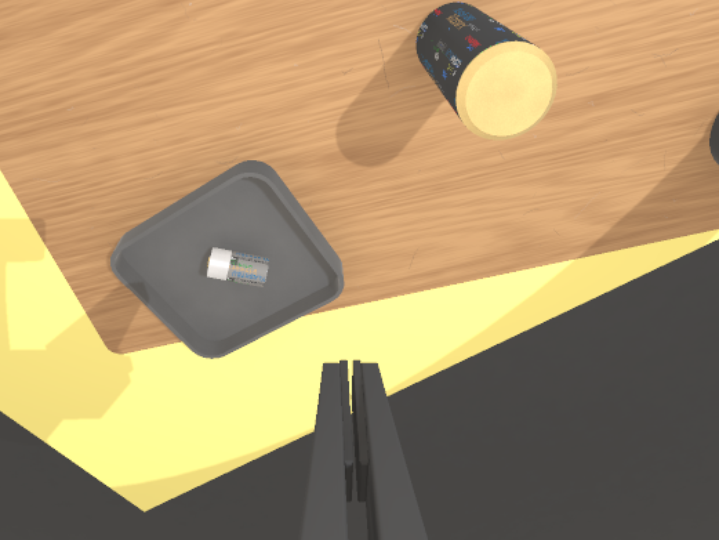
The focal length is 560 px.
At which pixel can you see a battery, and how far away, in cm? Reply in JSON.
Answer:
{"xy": [238, 267], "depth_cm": 46.7}

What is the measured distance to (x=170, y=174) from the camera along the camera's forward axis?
44.1 cm

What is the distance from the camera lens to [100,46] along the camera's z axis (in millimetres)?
379

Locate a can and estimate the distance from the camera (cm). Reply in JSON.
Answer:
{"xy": [486, 71], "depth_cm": 28.3}

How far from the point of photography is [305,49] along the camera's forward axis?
39.4cm

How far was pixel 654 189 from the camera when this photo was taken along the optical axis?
0.489 metres

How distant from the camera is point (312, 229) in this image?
0.465 m

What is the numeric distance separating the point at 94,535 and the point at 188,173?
2.000 metres

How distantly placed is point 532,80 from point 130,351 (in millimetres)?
446

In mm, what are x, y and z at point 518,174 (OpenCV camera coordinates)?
(131, -80, 469)

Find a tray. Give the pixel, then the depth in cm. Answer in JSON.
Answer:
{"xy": [233, 228], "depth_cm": 47.2}

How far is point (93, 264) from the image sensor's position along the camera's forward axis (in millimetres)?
484

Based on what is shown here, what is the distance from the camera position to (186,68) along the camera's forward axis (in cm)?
39.4

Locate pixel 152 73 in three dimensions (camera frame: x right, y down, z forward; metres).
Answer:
(-0.154, -0.146, 0.394)

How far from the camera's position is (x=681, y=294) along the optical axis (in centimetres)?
153.8
